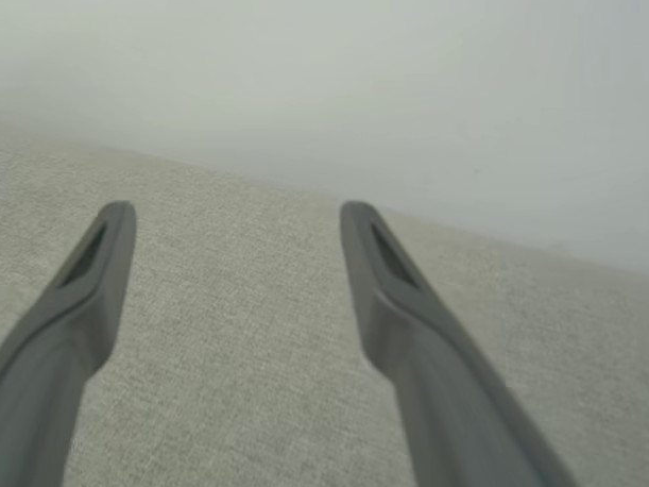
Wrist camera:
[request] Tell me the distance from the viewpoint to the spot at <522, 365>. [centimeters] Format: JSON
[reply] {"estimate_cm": 25.8}
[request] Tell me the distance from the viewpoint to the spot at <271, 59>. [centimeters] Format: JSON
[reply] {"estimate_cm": 48.5}
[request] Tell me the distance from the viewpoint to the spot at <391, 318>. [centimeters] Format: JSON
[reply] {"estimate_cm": 8.5}
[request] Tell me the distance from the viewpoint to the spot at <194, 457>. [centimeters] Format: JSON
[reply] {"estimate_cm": 19.7}
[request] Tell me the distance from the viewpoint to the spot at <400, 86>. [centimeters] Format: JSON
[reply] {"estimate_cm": 46.9}
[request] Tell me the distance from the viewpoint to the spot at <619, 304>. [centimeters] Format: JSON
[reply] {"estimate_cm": 31.3}
